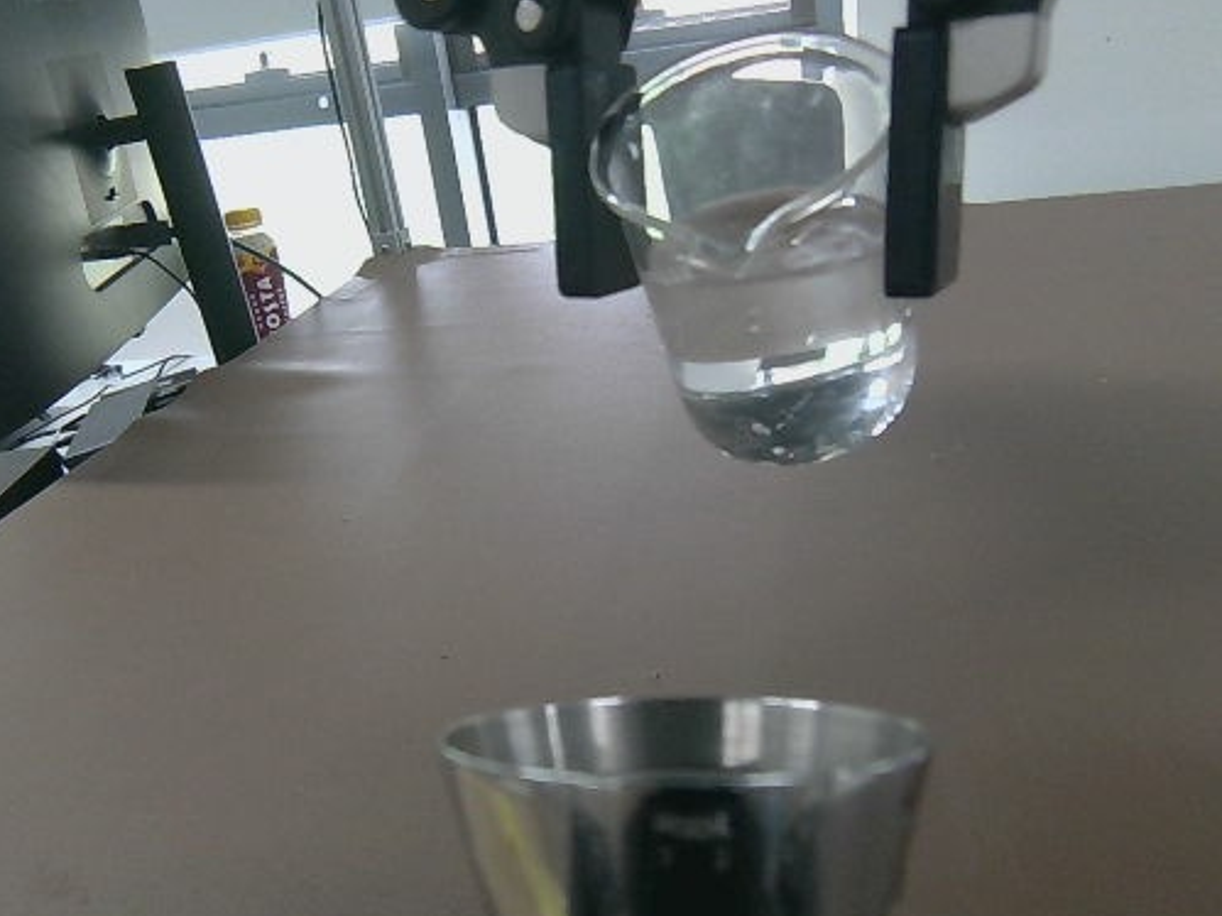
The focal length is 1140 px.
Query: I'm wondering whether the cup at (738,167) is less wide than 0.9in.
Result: No.
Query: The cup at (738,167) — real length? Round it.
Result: Approx. 3in.
